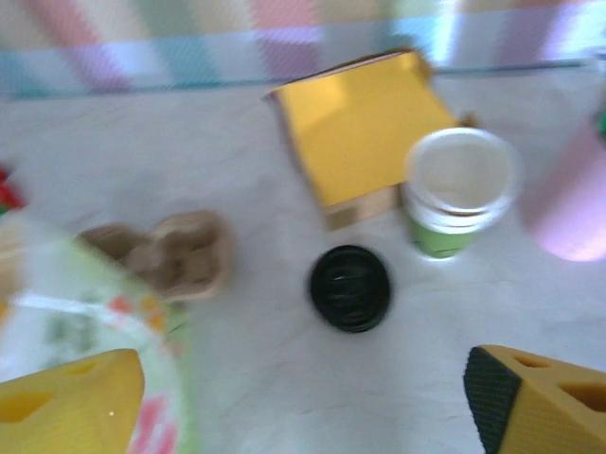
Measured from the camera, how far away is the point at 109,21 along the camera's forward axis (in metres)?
0.564

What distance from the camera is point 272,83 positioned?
24.74 inches

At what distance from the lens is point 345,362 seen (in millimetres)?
397

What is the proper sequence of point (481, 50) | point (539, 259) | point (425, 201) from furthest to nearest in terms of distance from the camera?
point (481, 50), point (539, 259), point (425, 201)

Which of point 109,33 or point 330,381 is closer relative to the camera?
point 330,381

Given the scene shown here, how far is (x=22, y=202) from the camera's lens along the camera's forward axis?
570 millimetres

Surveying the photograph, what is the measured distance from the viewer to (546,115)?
50.3 cm

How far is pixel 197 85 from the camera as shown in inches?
25.73

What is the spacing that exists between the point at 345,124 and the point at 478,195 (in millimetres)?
238

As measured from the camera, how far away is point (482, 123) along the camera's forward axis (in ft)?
1.682

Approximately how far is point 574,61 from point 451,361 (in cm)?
48.8

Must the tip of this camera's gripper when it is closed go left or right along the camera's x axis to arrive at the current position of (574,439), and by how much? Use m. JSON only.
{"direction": "right", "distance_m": 0.043}

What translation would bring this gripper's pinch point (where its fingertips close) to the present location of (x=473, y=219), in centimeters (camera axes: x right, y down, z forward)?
(14.8, -4.2, 22.2)

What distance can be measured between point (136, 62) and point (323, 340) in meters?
0.552

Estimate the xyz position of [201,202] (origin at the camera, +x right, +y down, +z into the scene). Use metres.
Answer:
(-0.137, -0.036, 0.523)

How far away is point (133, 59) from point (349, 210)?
466mm

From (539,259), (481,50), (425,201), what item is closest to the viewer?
(425,201)

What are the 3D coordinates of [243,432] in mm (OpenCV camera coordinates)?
(-56, 211, 381)

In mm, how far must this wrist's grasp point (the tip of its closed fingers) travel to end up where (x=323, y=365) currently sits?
327

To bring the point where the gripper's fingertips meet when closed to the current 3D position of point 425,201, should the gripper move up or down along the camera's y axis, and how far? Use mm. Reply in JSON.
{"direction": "up", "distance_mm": 58}

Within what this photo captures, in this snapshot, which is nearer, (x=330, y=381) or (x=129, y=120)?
(x=330, y=381)

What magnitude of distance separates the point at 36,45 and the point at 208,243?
19.17 inches

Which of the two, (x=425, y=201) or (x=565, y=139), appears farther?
(x=565, y=139)

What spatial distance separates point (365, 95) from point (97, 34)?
0.437 metres

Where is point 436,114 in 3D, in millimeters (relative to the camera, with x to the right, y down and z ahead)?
(179, -148, 484)

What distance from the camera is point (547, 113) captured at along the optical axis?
19.88 inches

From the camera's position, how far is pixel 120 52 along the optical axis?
0.613 m
